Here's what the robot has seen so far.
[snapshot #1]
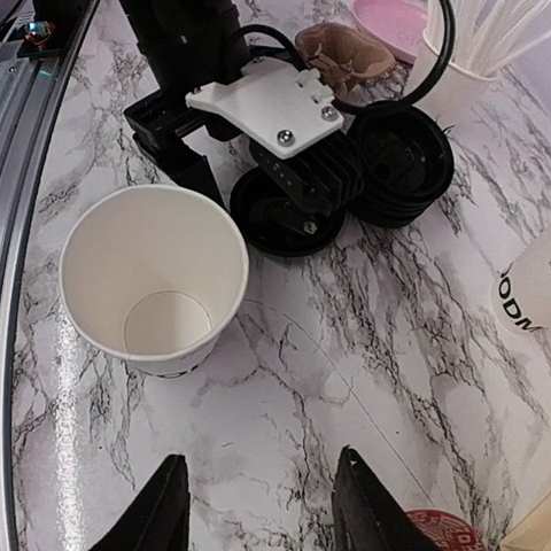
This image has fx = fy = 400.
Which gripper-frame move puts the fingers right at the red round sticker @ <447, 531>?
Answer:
Approximately 10.8 cm to the right, 12.4 cm down and 3.2 cm forward.
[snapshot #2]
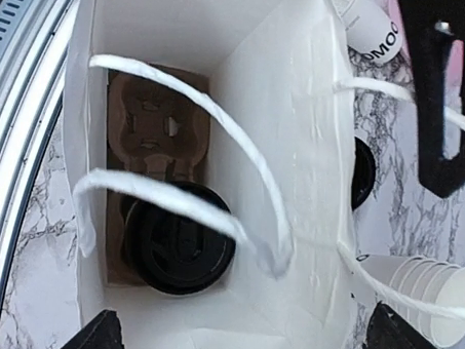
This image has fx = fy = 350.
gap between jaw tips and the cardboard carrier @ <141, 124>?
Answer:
roughly 30.4 cm
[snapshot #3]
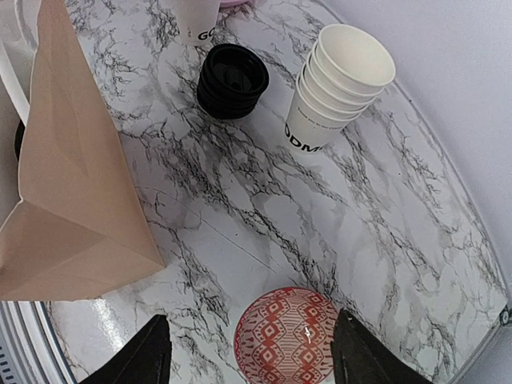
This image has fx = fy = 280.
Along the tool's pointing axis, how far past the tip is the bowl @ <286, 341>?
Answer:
Approx. 12.1 cm.
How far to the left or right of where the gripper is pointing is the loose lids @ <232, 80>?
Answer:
Roughly 2.2 cm to the left for the loose lids @ <232, 80>.
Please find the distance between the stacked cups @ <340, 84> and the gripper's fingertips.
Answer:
The gap is 22.7 cm.
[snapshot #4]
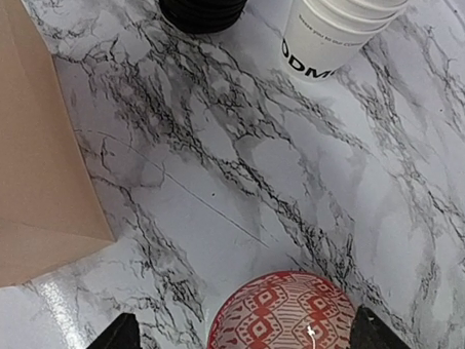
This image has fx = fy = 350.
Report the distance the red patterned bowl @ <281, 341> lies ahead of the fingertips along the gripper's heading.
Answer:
Approximately 11.2 cm.
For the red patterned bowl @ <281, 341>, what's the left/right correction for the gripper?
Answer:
3.3 cm to the right, more or less.
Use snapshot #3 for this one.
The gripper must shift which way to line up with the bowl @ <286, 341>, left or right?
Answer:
I'm going with right.
